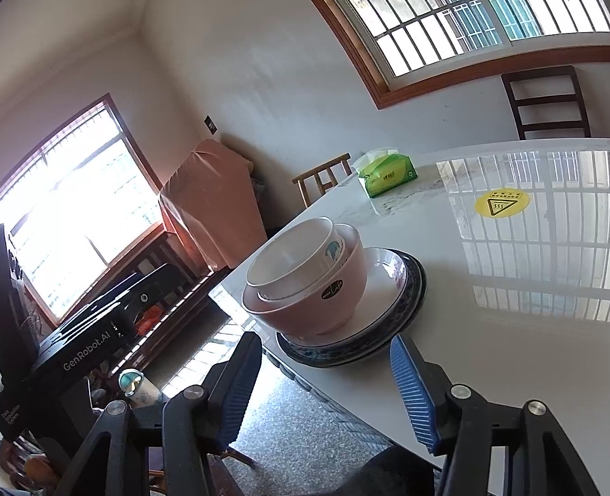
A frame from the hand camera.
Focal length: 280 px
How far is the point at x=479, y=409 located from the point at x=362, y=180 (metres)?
Somewhere around 0.645 m.
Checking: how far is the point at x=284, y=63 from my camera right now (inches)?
Approximately 61.0 in.
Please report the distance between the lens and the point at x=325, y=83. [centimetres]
Depth: 146.3 cm.
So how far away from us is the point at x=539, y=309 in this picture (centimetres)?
That's 19.2 cm.
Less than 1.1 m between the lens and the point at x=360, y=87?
no
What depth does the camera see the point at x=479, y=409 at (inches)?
The camera is 2.4 in from the point at x=479, y=409.
